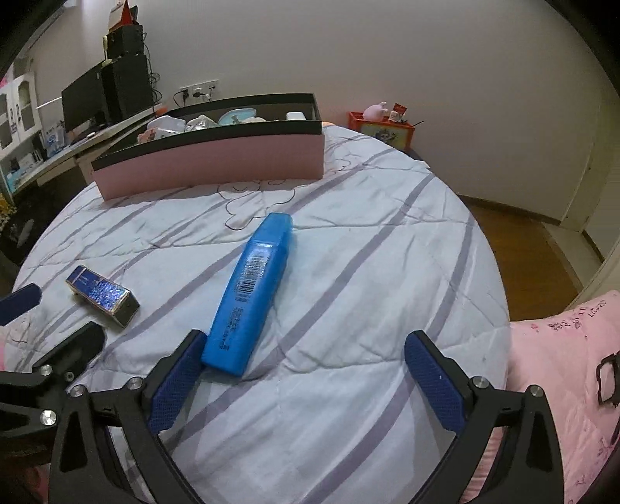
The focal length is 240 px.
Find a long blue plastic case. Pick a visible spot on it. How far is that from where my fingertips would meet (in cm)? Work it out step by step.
Where the fingertips would meet: pixel (307, 331), depth: about 12.9 cm
Long blue plastic case: pixel (250, 291), depth: about 11.2 cm
Ahead = object depth - fingertip depth = 11.2 - 12.9 = -1.7 cm
Right of the fingertips: about -2.7 cm
Down from the fingertips: about -2.4 cm
Total distance = sqrt(ahead^2 + right^2 + down^2) = sqrt((-1.7)^2 + (-2.7)^2 + (-2.4)^2) = 4.0 cm
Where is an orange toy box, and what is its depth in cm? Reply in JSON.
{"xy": [382, 128], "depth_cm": 100.2}
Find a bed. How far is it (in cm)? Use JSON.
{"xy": [362, 290], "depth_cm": 12.6}
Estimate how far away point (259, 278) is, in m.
0.116
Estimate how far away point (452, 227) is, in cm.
16.6
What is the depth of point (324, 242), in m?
0.152
